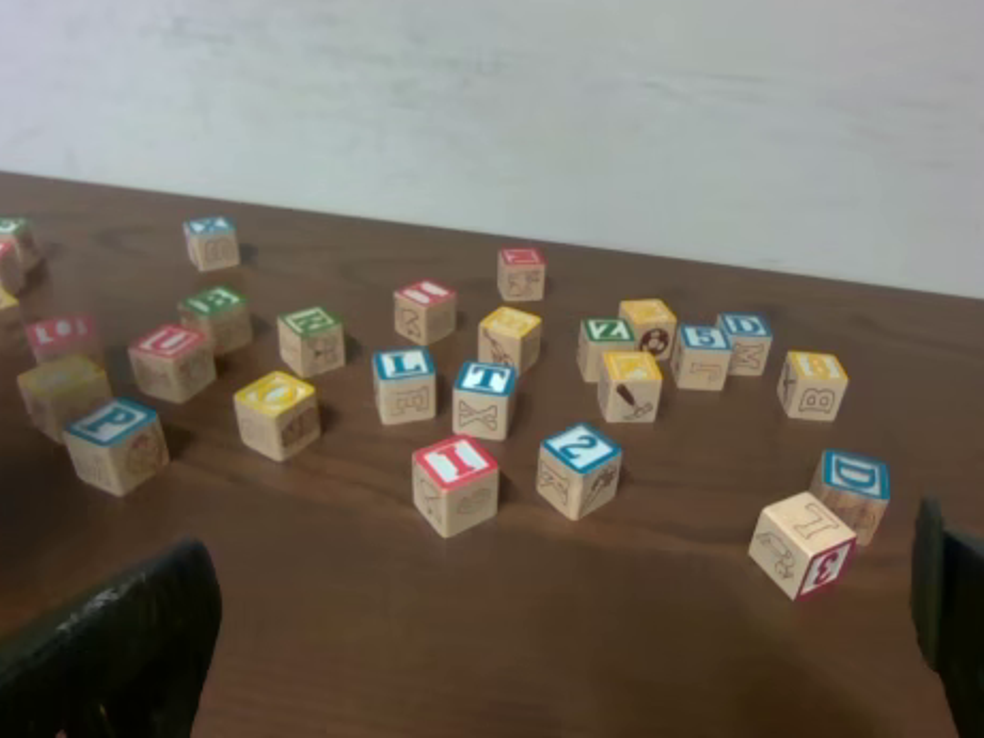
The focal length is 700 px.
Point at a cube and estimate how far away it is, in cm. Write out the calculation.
Position in the image: (805, 538)
Endpoints: (765, 508), (836, 579)
Size in the image = √((836 − 765)² + (579 − 508)²) = 100 px
Physical size ≈ 4.5 cm
Distance from the camera = focal length × physical size ÷ size in the image = 700 × 4.5 ÷ 100 = 31.5 cm
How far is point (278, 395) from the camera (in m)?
0.350
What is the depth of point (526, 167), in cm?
59.6
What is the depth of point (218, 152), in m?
0.625
